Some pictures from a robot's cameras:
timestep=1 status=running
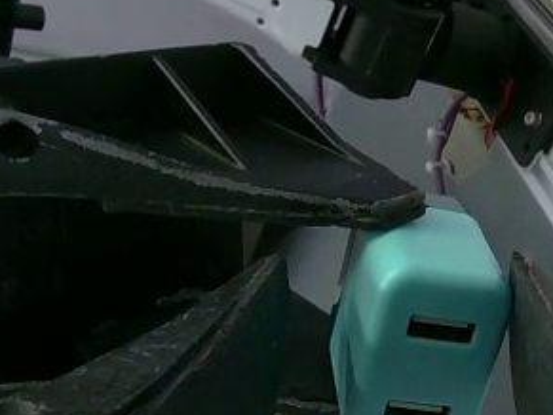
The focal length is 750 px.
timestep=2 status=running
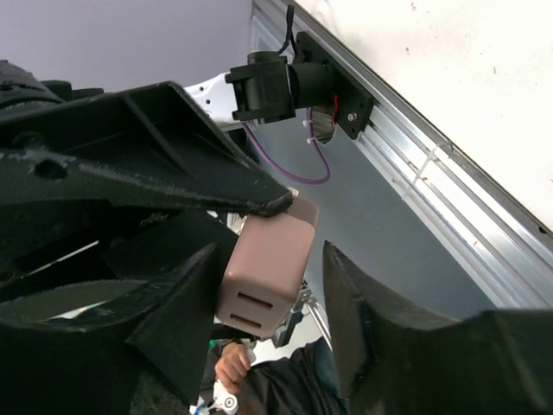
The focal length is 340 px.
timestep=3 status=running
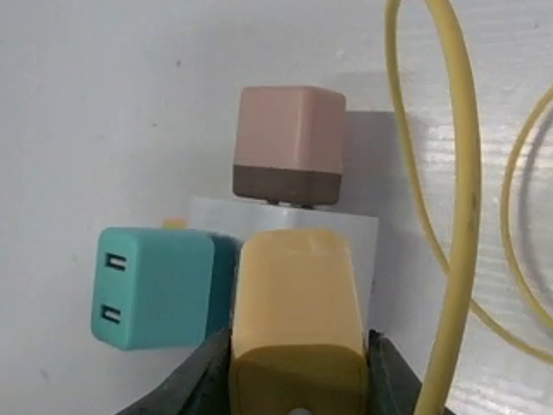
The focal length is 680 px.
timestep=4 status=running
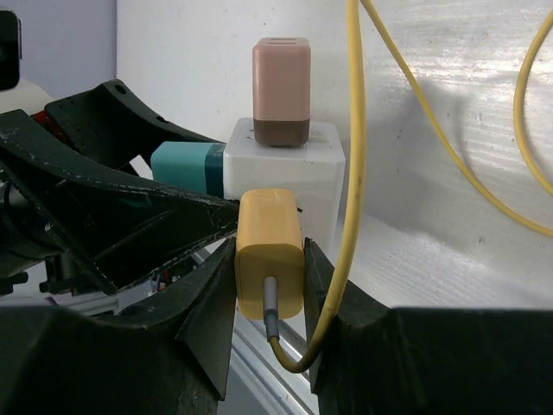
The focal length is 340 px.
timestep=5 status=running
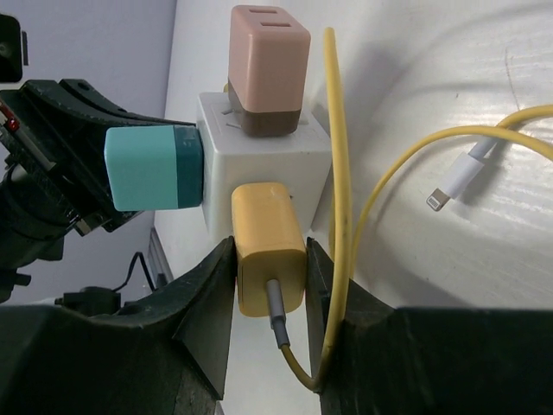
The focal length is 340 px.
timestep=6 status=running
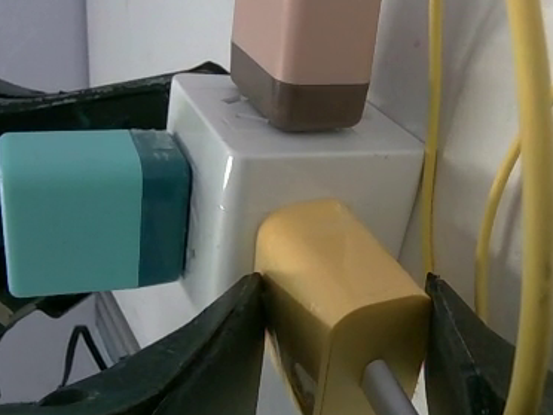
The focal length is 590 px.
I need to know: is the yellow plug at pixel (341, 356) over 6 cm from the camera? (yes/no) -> yes
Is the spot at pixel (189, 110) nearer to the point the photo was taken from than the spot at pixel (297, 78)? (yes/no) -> no
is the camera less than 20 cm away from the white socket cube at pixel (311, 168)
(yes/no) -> yes
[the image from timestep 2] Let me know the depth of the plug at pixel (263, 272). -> Somewhere near 11.1 cm.
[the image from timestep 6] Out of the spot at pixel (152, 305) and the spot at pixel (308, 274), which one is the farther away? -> The spot at pixel (152, 305) is further.
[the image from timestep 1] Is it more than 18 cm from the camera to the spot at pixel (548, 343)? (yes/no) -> no
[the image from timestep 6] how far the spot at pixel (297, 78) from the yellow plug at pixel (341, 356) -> 6.6 cm
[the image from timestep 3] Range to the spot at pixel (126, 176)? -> 40.1 cm, roughly.
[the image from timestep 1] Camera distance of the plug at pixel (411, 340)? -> Somewhere near 13.1 cm.
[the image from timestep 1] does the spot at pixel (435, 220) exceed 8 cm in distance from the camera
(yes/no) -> yes
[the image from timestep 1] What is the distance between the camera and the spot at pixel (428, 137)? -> 65.6 cm.
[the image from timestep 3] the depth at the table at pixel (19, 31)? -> Maybe 49.1 cm.
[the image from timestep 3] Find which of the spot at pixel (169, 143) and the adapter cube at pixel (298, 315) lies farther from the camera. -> The spot at pixel (169, 143) sits farther back.
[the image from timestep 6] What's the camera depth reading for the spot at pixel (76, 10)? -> The spot at pixel (76, 10) sits about 71.7 cm away.
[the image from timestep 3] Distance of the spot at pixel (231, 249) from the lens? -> Looks like 25.1 cm.
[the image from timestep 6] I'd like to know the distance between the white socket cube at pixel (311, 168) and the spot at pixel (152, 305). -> Estimated: 41.0 cm.
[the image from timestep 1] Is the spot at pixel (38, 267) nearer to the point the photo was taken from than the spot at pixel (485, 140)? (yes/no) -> yes
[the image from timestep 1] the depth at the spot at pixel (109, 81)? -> 18.4 cm from the camera.
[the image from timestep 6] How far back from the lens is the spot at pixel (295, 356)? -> Roughly 13.3 cm.
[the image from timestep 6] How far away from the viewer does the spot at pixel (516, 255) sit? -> Maybe 13.4 cm.
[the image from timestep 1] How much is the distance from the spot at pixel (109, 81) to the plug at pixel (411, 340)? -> Roughly 9.8 cm in a straight line.
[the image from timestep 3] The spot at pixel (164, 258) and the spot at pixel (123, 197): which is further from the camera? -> Farther: the spot at pixel (123, 197)
